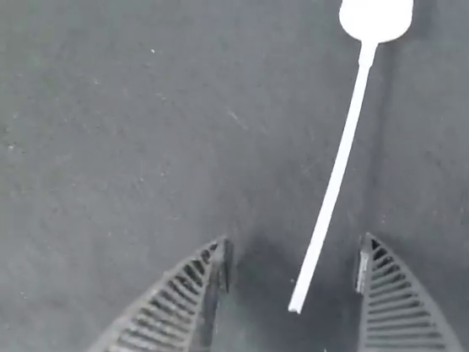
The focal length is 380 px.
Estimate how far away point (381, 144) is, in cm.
13.3
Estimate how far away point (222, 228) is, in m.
0.13
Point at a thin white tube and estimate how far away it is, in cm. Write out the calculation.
Position in the image: (366, 58)
Edges: (296, 312), (371, 43)
Span in pixels = √((371 − 296)² + (312 − 43)²) = 279 px
Real span ≈ 9.4 cm
Depth = focal length × real span ÷ span in pixels = 380 × 9.4 ÷ 279 = 12.8 cm
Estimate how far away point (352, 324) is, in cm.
12.3
